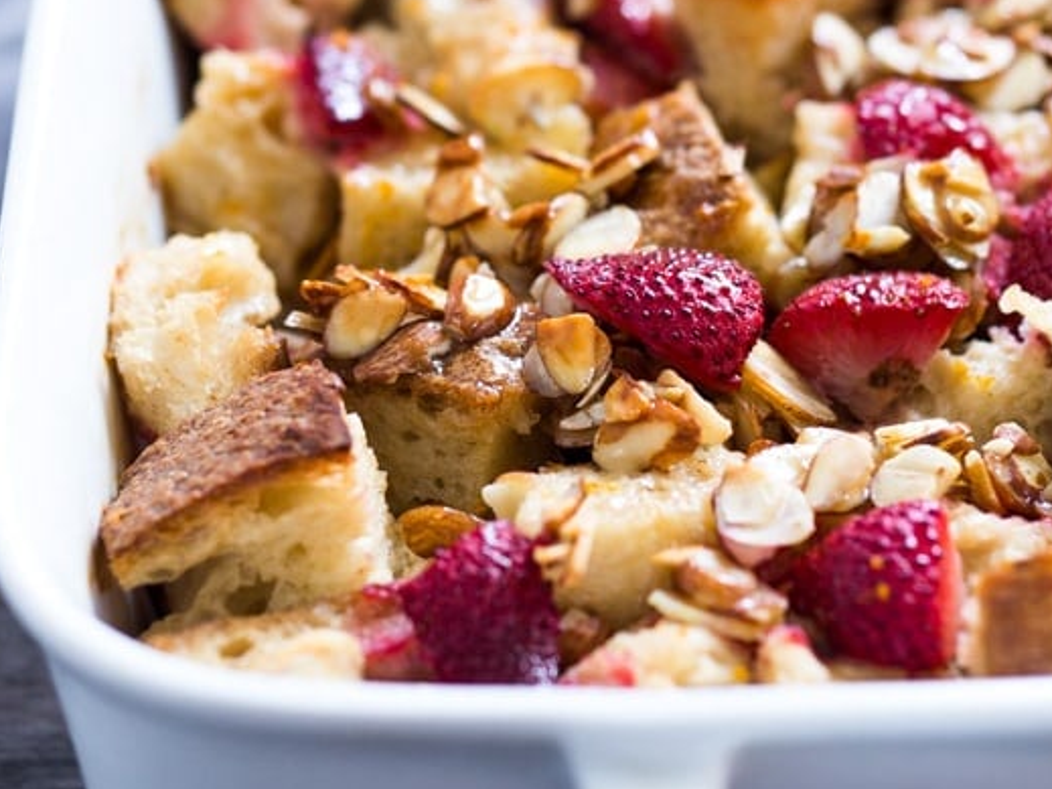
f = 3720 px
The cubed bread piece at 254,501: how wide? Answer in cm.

Roughly 2.9 cm.

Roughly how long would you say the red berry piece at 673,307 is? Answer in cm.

Roughly 3.1 cm.

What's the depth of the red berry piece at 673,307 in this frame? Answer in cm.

Roughly 52.2 cm.

